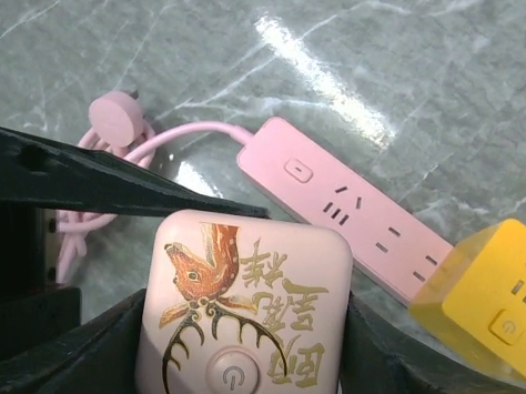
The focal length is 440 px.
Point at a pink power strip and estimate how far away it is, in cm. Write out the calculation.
Pixel: (397, 250)
Endpoints: (252, 137), (429, 276)
Size in pixels = √((429 - 252)² + (276 - 137)²) = 225 px
Physical size ≈ 14.1 cm
Depth = focal length · physical size / size in pixels = 440 · 14.1 / 225 = 27.6 cm
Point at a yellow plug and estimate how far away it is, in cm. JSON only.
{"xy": [508, 302], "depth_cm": 20.2}
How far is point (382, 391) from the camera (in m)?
0.09
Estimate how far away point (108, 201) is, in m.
0.13
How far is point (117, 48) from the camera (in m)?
0.34
